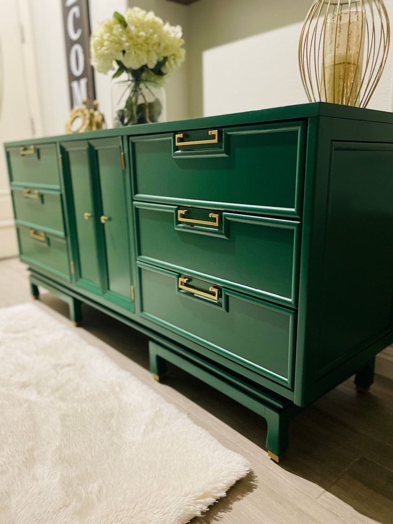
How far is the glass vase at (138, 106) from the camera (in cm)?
160.2
